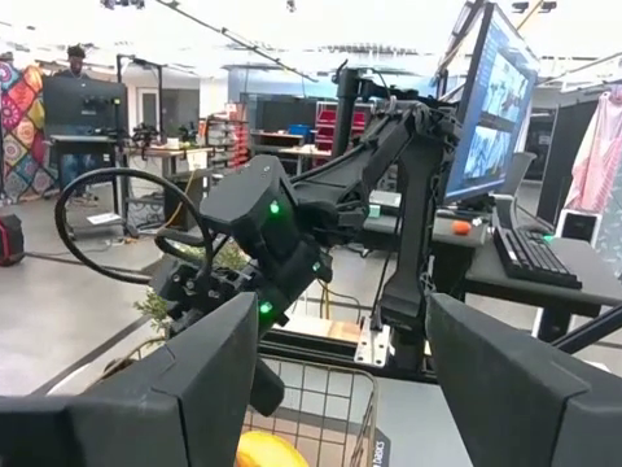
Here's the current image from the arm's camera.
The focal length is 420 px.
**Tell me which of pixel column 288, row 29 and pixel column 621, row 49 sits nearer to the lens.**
Pixel column 621, row 49

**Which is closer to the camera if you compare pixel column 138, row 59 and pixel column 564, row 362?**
Pixel column 564, row 362

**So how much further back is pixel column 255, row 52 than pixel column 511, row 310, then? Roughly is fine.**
About 2.4 metres

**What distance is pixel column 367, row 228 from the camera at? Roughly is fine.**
About 1.1 metres

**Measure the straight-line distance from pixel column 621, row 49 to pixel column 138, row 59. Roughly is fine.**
About 5.3 metres

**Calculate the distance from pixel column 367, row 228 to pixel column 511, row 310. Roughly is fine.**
About 2.2 metres

